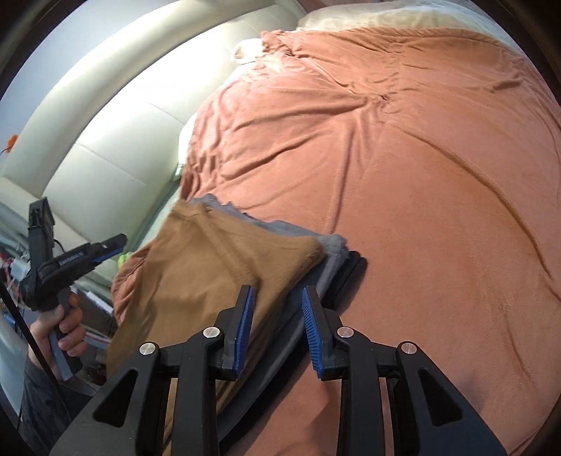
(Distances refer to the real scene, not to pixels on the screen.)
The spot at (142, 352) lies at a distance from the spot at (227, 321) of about 4.0 cm.
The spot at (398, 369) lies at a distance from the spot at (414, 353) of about 0.9 cm.
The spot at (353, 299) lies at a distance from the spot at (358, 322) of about 2.6 cm.
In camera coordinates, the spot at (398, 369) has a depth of 6.4 cm.
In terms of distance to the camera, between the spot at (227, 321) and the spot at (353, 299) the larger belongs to the spot at (353, 299).
